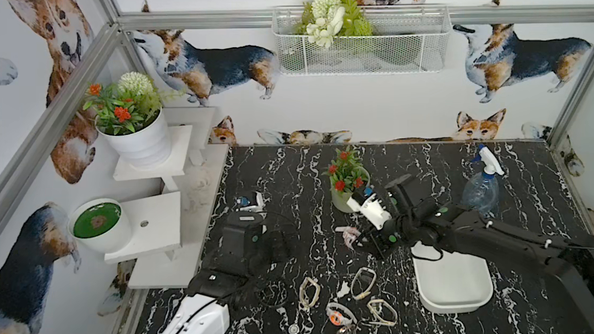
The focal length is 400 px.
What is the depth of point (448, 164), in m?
1.20
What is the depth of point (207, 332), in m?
0.53
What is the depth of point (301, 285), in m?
0.93
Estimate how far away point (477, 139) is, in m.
1.29
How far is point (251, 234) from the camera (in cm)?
63.6
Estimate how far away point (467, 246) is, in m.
0.63
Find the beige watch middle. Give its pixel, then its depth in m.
(362, 282), 0.948 m
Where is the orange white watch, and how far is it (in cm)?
(338, 315), 86.8 cm
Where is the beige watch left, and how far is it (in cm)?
(303, 299), 91.6 cm
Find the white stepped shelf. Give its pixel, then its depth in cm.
(156, 230), 86.0 cm
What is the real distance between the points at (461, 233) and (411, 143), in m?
0.67
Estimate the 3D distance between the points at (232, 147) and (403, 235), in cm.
70.8
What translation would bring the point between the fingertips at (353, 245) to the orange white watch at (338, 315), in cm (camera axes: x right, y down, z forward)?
-3.3, 15.0, -1.3
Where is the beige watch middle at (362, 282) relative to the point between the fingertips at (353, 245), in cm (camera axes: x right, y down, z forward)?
2.2, 9.9, 6.8
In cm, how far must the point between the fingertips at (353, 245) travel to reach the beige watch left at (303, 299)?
17.7
